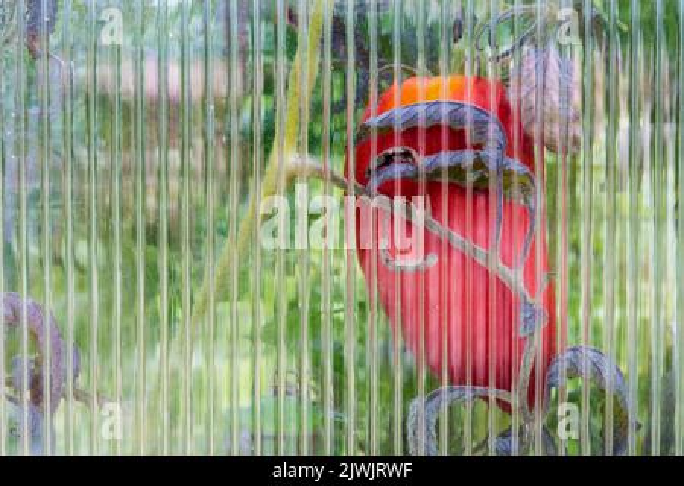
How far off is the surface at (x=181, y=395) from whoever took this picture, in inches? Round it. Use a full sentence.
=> The z-distance from the camera to the surface at (x=181, y=395) is 16 inches.
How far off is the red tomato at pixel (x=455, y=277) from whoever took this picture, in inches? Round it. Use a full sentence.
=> The z-distance from the camera to the red tomato at pixel (x=455, y=277) is 15 inches.
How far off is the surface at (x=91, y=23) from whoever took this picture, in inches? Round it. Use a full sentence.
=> The z-distance from the camera to the surface at (x=91, y=23) is 15 inches.
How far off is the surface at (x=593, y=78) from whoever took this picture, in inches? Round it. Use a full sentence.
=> The z-distance from the camera to the surface at (x=593, y=78) is 15 inches.
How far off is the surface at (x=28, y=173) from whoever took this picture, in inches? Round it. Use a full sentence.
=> The z-distance from the camera to the surface at (x=28, y=173) is 16 inches.
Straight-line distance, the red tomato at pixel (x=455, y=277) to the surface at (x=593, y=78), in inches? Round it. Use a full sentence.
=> From the red tomato at pixel (x=455, y=277) to the surface at (x=593, y=78) it is 3 inches.
